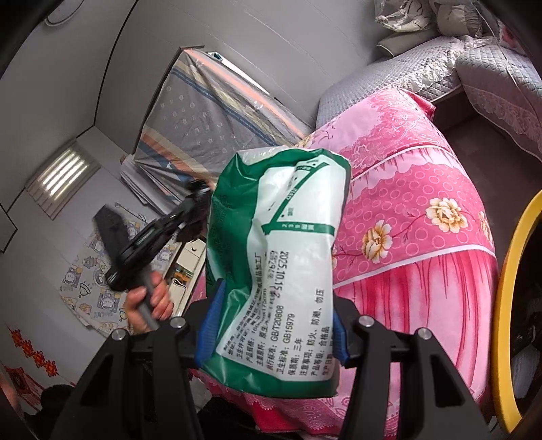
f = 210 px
How far back from the lens is pixel column 111, row 139, in m? 2.38 meters
From the camera, how far is pixel column 294, row 64, in m? 1.43 meters
What's the range from the camera to pixel column 267, row 80, in m? 1.60 meters
Estimate depth: pixel column 147, row 198. Use m. 2.45 meters
From the camera's point of view, which is nearer: pixel column 308, row 280 or pixel column 421, row 297? Pixel column 308, row 280
What's the distance from my viewpoint to pixel column 369, row 256, in m? 0.22 meters
